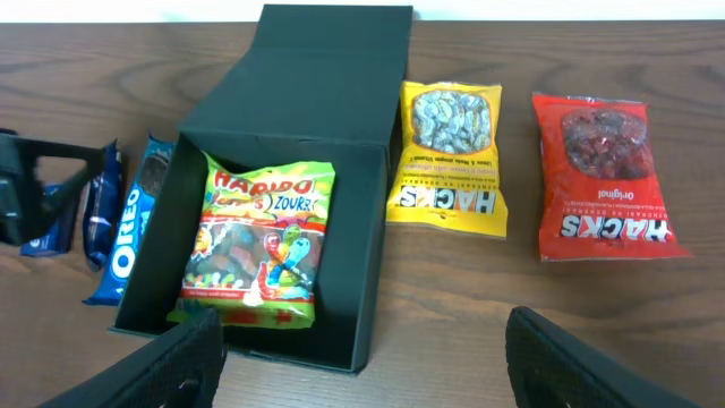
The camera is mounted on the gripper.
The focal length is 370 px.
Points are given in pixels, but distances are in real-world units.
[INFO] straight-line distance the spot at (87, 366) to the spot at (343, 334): 0.26 metres
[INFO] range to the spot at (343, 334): 0.34 metres
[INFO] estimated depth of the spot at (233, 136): 0.34 metres
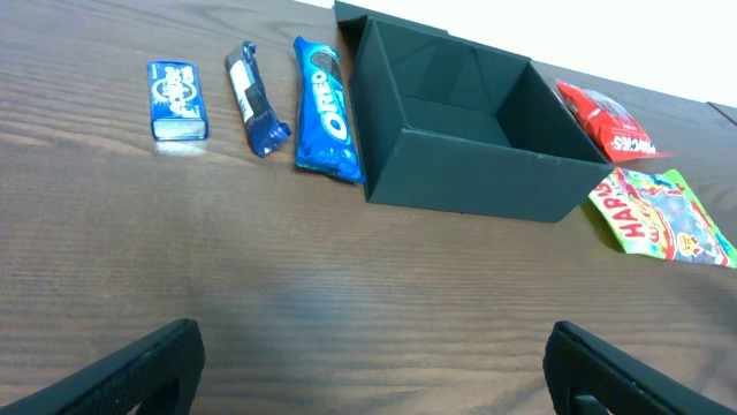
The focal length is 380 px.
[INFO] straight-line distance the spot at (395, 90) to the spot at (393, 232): 0.11 metres
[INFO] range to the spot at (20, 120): 0.26 metres
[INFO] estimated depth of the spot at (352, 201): 0.31 metres
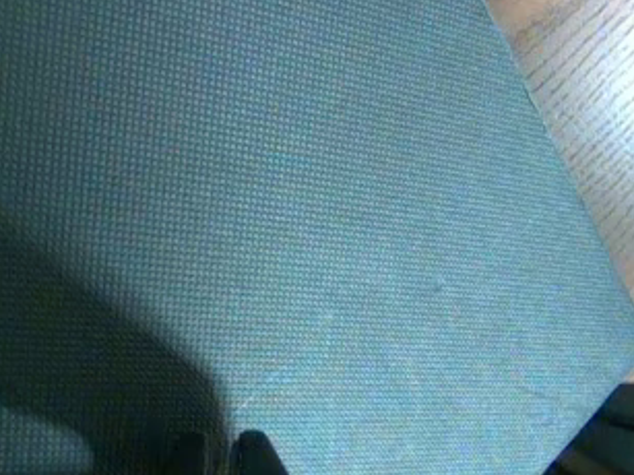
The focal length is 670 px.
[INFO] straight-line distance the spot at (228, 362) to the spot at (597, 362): 0.08 metres
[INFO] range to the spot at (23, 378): 0.08 metres
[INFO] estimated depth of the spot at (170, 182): 0.09 metres
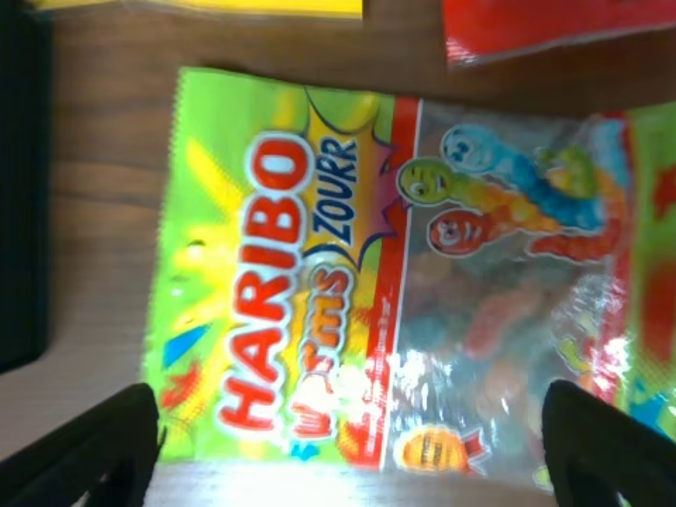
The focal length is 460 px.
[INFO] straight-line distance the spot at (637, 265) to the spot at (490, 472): 0.09 metres
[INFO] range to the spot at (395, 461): 0.16 metres
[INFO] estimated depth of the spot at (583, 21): 0.16 metres
